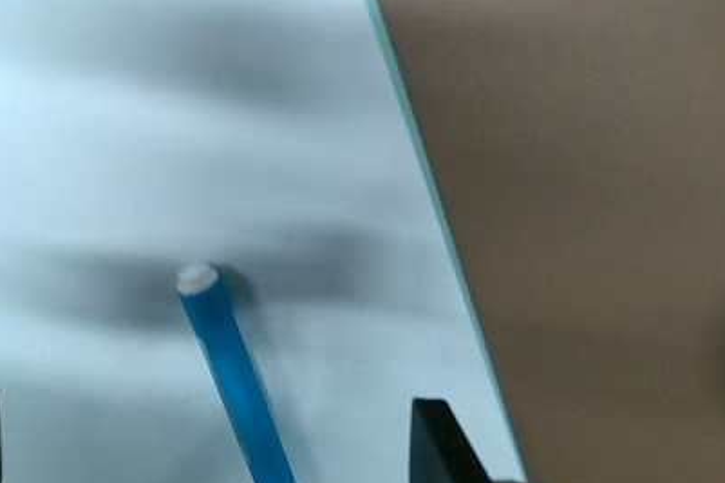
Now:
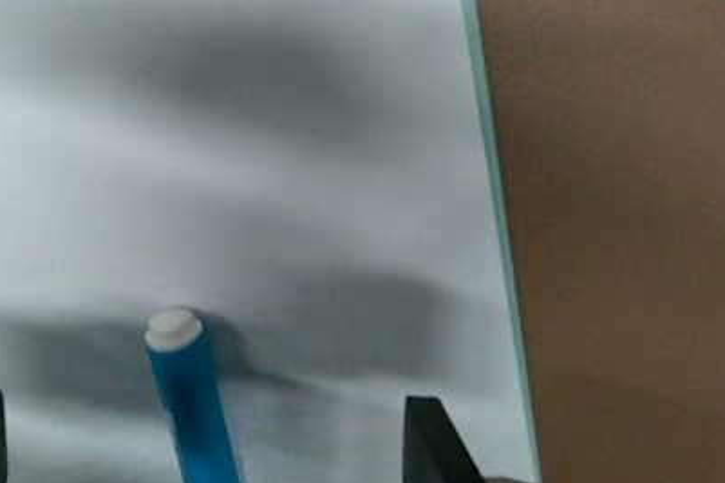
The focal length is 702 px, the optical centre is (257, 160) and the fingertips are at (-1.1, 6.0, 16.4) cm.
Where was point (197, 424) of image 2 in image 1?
[224, 350]
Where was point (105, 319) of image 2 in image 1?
[140, 266]
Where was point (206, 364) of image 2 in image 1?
[224, 302]
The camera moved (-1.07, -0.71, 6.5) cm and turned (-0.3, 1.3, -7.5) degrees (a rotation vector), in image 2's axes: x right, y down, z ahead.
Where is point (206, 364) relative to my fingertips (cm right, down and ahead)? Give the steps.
In image 1: (224, 302)
Lens distortion: small
Corrected for the turn = (224, 302) rotated by (0.3, -1.3, 7.5) degrees = (190, 292)
Parallax in y = 292 - 364 = -72 px
Pixels from centre = 292 - 160 = 132 px
Depth = (focal length · move down - pixels from centre · move ahead) / parallax = (702 · (-0.71) - 132 · 6.5) / (-72) = (-498.42 - 858) / (-72) = -1356.42 / (-72) = 18.8 cm
Right of the camera = (x - centre x) · depth / focal length = (206 - 257) · 18.8 / 702 = -1.4 cm
Down from the camera = (y - centre y) · depth / focal length = (364 - 160) · 18.8 / 702 = 5.5 cm
From the fingertips = (right, down, depth) - fingertips = (-1.4, 5.5, 18.8) - (-1.1, 6.0, 16.4) = (-0.3, -0.5, 2.4) cm
Between the fingers? no
